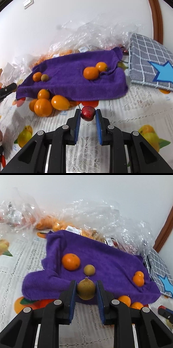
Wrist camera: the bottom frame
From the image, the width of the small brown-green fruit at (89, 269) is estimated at 3 cm.
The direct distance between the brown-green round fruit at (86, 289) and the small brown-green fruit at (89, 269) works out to 12 cm.
